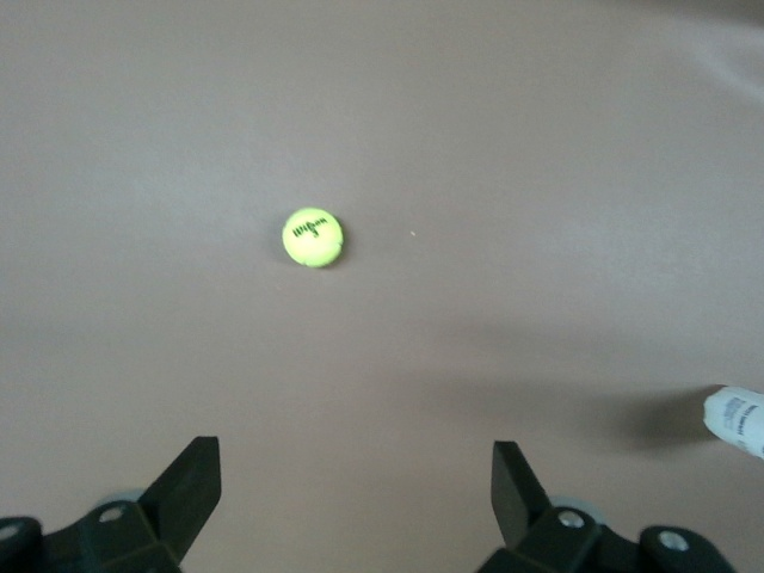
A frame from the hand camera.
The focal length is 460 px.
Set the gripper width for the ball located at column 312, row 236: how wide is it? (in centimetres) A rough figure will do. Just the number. 7
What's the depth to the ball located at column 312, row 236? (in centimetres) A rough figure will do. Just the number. 52
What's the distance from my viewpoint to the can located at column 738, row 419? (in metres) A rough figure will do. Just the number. 0.54
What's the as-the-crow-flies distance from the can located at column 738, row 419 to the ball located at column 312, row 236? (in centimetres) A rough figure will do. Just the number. 54
